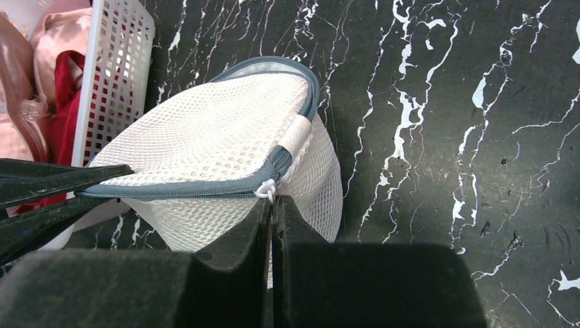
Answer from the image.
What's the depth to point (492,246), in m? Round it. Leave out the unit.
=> 0.24
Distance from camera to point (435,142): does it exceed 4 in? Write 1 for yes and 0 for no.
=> 1
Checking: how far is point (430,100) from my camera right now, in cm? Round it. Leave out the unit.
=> 27
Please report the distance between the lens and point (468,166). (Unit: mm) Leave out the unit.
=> 249
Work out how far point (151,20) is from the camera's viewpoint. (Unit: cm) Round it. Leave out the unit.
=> 40
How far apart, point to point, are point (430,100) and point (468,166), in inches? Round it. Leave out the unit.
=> 3
